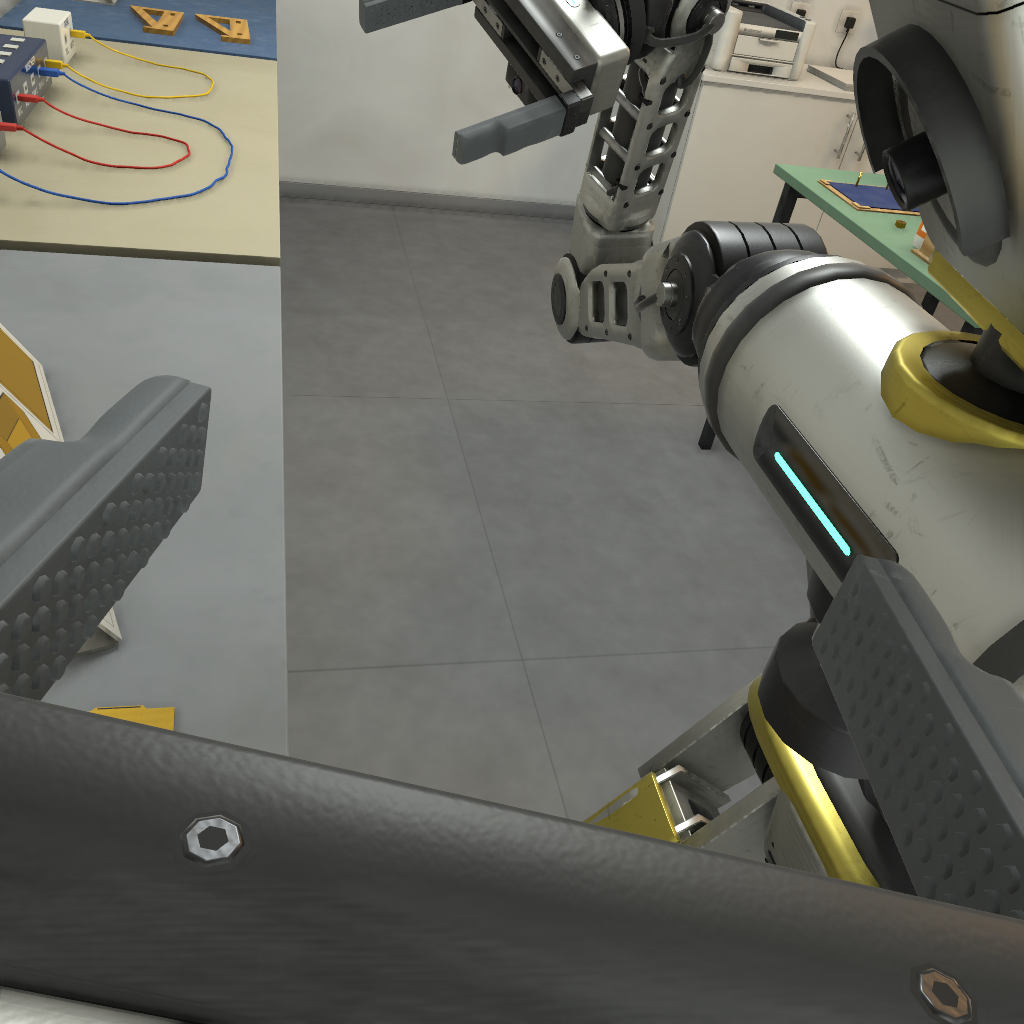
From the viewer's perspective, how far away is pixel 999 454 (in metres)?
0.34

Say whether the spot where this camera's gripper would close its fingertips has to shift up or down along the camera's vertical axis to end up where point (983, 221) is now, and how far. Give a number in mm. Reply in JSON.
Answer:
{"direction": "up", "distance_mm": 97}

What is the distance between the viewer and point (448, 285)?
10.362 ft

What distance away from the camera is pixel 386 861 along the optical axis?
59 mm

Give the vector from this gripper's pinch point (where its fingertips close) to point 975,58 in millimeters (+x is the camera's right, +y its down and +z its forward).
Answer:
(135, -137, 112)

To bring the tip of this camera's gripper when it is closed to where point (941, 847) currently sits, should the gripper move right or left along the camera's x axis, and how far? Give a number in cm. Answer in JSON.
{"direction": "right", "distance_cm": 5.1}

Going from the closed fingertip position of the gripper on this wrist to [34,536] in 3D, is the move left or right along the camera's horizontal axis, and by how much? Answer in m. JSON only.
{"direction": "left", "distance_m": 0.056}

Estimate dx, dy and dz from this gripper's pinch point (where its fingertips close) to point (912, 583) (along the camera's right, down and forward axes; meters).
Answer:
(0.063, 0.010, -0.006)

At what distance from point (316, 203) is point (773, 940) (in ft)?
12.61

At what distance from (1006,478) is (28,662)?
1.111ft

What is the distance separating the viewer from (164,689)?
0.63 metres

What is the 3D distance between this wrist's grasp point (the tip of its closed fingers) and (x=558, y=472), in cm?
218.0

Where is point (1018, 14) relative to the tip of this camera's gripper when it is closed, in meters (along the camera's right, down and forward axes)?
(0.136, -0.138, 0.091)

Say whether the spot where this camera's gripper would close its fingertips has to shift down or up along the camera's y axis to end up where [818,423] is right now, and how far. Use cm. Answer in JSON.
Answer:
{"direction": "up", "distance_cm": 4.2}

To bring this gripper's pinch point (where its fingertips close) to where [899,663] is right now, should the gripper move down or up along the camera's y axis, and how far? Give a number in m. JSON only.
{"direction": "down", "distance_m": 0.021}

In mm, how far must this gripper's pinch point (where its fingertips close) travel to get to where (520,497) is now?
2061

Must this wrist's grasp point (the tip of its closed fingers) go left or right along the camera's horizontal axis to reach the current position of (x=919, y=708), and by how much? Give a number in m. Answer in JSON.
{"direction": "right", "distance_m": 0.054}

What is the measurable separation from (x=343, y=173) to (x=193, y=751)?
3.86 meters

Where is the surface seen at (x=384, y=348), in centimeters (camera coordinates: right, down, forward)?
(-39.0, -50.0, 271.7)

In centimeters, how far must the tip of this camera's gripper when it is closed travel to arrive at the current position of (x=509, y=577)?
182.2
